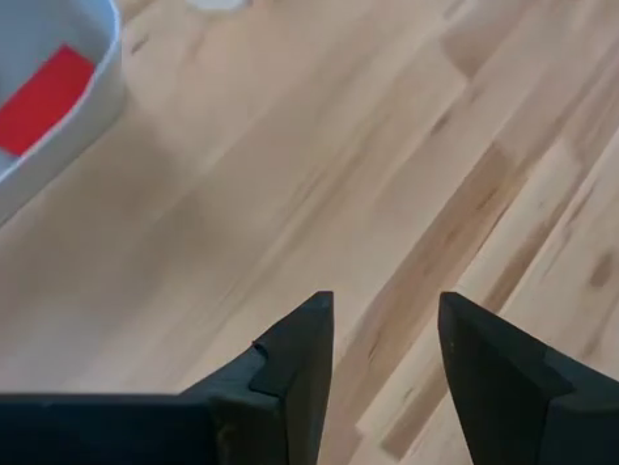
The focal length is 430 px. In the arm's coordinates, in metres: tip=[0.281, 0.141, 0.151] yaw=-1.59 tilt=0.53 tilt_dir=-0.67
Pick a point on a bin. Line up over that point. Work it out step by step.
Bin: at (12, 146)
Where the gripper would land: (284, 287)
Gap right in the image ~ -0.135 m
Gap up in the image ~ 0.070 m
Image right, in the arm's axes = (cos(yaw), sin(yaw)) = (cos(-1.59), sin(-1.59)) = (-0.019, -1.000)
Image up, in the arm's axes = (-sin(yaw), cos(yaw)) = (1.000, -0.019)
Move = gap right * image right + gap up * image up = -0.135 * (-0.019, -1.000) + 0.070 * (1.000, -0.019) = (0.073, 0.134) m
New position = tip + move = (0.281, 0.141) + (0.073, 0.134) = (0.354, 0.275) m
Length of the move = sqrt(0.073**2 + 0.134**2) = 0.153 m
Lined up already (within 0.02 m)? 0.153 >= 0.02, so no
